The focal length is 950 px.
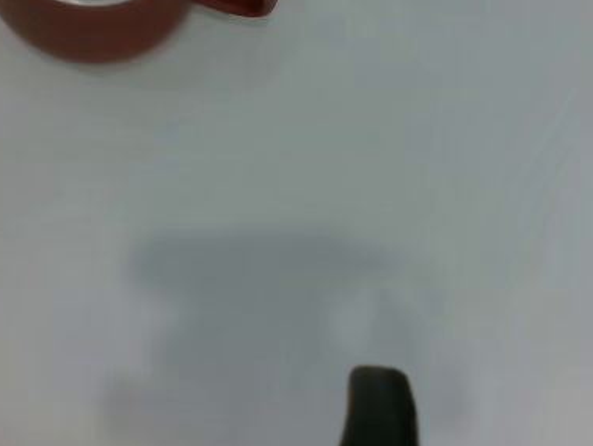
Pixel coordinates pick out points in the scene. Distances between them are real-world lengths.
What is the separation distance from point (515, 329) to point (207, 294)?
15.1cm

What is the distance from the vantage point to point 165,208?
1.430 ft

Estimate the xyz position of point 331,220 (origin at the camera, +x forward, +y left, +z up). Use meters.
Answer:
(0.453, -0.017, 0.001)

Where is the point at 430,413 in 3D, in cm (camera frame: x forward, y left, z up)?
(45.8, -6.3, -8.9)

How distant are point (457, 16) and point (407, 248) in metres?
0.120

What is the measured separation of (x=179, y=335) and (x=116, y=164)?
0.272ft

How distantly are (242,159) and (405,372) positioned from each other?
4.99 inches

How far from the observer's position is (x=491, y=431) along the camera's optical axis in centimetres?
46.4

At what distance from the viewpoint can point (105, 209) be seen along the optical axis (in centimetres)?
43.0

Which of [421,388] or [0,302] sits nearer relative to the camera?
[0,302]

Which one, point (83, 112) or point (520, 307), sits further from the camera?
point (520, 307)

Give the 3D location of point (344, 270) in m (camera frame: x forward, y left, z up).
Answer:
(0.453, -0.023, -0.023)

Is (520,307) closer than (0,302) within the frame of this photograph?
No

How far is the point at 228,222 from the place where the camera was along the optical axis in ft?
1.450

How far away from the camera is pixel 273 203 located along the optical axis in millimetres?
448

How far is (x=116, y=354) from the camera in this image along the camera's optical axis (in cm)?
42.6

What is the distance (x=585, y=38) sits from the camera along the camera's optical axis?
0.491 meters

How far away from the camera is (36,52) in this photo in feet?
1.405

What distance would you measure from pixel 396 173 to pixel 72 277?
0.160m

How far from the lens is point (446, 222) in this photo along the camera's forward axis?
18.36 inches
